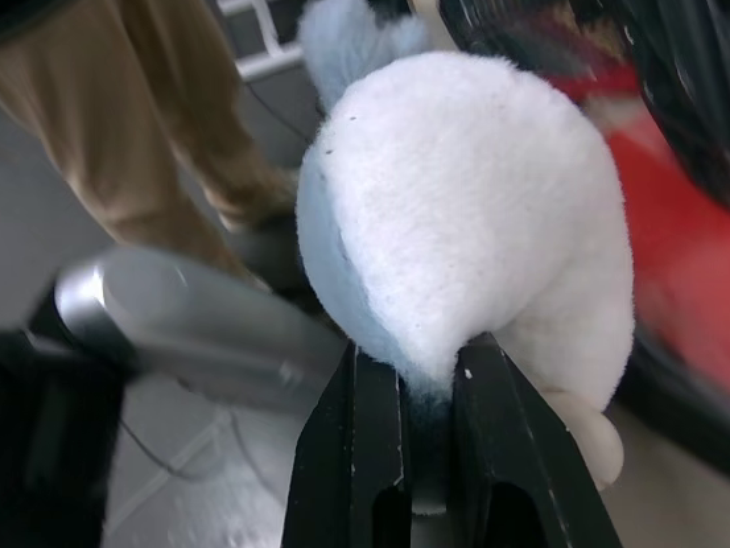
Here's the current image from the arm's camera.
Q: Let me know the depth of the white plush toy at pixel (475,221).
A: The white plush toy at pixel (475,221) sits about 7.8 cm away.
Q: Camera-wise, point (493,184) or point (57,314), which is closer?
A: Looks like point (493,184).
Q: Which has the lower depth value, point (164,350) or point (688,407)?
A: Looks like point (688,407).
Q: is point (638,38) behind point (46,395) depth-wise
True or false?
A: false
